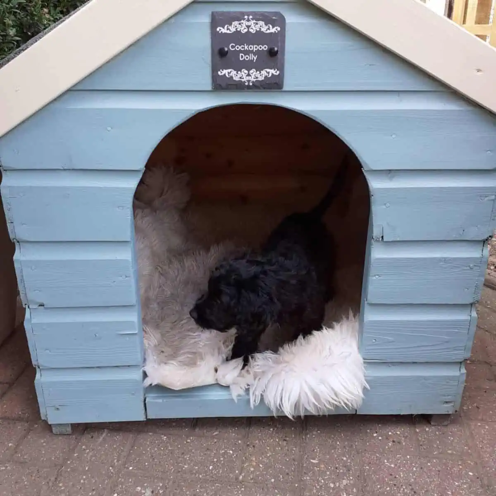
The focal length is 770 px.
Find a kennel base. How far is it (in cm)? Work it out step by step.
Location: (217, 398)
Opposite edges: (39, 398), (461, 389)
Size in the image = sqrt((461 - 39)^2 + (398 - 389)^2) = 422 px
Real size: about 68.0 cm
Depth = focal length * real size / size in the image = 770 * 68.0 / 422 = 124.1 cm
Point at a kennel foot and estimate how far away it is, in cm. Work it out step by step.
Location: (439, 419)
Opposite edges: (427, 419), (451, 418)
Size in the image = sqrt((451 - 427)^2 + (419 - 418)^2) = 24 px
Real size: about 4.0 cm
Depth = focal length * real size / size in the image = 770 * 4.0 / 24 = 128.3 cm
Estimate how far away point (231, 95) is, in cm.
107.7
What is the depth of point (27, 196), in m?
1.111
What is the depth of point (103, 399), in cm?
123.3
